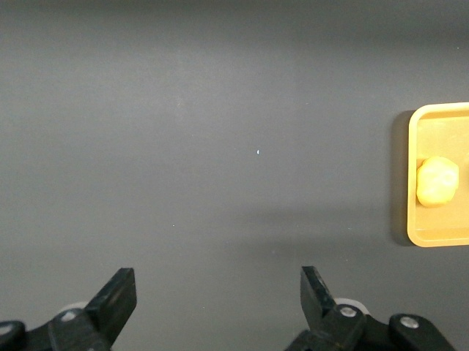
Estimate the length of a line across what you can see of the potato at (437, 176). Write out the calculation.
Actual size ≈ 8.9 cm
Opposite edges: (437, 156), (437, 205)
Apparent size = 205 − 156 = 49 px
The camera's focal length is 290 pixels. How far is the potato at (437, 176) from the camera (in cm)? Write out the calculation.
Depth = focal length × actual size / apparent size = 290 × 8.9 / 49 = 52.7 cm
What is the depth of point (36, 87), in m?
0.53
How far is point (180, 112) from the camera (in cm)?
53.1
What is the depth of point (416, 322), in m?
0.10
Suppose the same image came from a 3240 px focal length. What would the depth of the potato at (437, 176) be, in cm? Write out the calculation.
Depth = focal length × actual size / apparent size = 3240 × 8.9 / 49 = 588.5 cm
